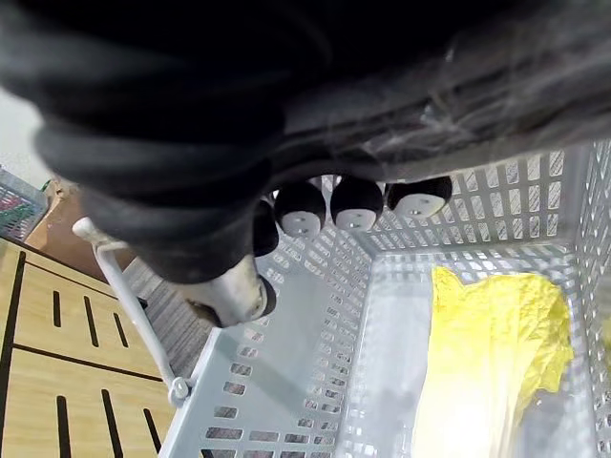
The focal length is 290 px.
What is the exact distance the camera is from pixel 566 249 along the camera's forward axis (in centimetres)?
26.3

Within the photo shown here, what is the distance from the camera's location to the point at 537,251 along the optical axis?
0.277 meters

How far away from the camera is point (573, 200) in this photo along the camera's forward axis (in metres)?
0.225

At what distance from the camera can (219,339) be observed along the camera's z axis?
0.606 ft

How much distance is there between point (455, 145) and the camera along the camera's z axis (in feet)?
0.205

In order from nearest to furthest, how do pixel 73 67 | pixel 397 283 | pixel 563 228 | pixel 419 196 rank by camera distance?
pixel 73 67 < pixel 419 196 < pixel 563 228 < pixel 397 283

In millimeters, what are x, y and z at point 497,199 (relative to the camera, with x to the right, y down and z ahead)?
(178, -36, 255)

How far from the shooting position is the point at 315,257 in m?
0.291

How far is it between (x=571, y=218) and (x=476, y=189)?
78mm

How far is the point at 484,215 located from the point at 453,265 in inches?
2.75

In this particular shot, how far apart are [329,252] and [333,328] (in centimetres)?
8.1

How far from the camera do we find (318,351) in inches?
11.01

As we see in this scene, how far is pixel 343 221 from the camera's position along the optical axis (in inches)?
4.48

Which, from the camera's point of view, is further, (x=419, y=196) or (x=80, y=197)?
(x=419, y=196)

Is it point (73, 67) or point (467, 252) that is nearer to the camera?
point (73, 67)

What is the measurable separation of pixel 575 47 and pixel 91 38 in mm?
69

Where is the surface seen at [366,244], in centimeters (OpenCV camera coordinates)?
(8.9, 0.6, 36.7)
